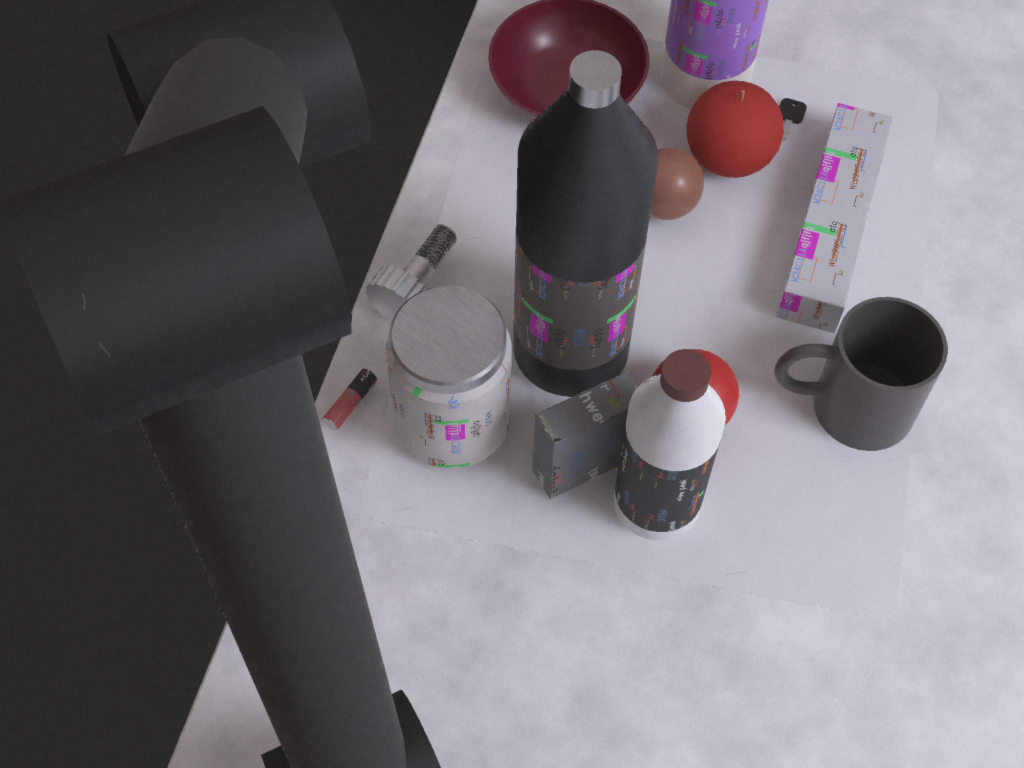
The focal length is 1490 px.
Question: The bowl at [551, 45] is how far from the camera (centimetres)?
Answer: 126.6 centimeters

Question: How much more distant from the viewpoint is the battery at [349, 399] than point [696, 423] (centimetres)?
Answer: 16.4 centimeters

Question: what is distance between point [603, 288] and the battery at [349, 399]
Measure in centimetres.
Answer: 22.1 centimeters

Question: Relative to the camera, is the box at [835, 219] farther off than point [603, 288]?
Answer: Yes

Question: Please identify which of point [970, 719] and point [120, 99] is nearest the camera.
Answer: Point [970, 719]

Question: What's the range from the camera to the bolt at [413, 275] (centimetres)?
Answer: 112.1 centimeters

